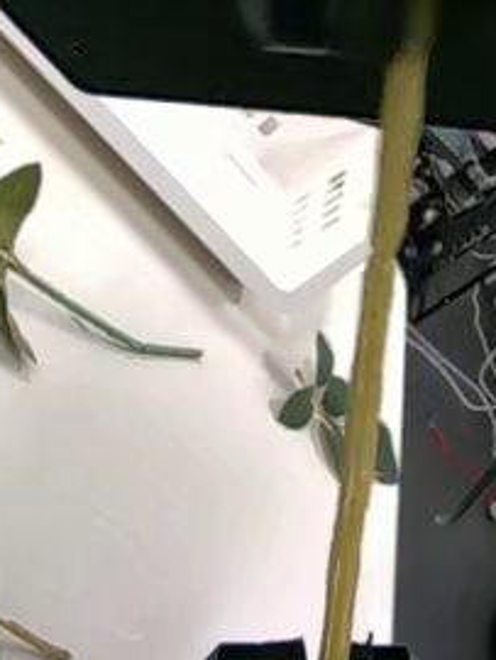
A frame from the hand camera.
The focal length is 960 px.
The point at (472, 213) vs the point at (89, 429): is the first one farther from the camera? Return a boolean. True
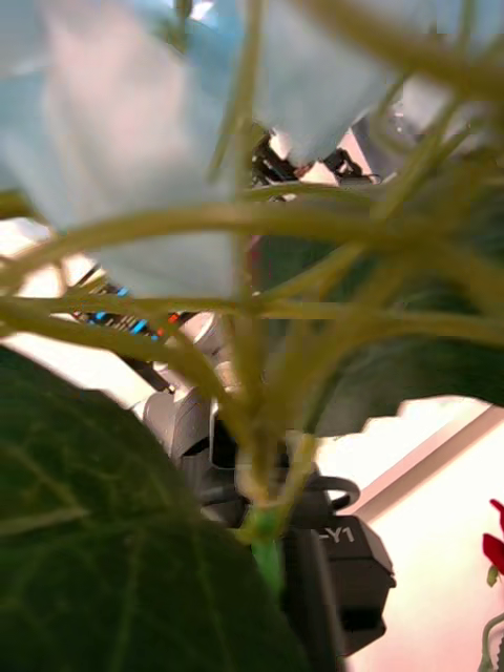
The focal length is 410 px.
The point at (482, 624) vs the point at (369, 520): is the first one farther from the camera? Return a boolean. False
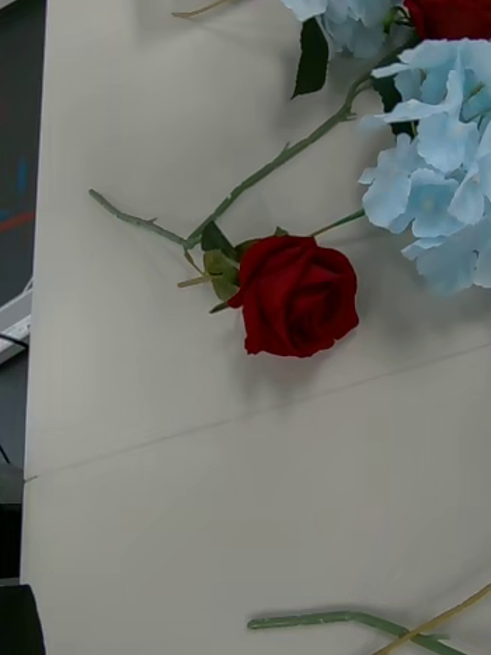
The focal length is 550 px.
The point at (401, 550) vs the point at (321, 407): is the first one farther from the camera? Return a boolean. False
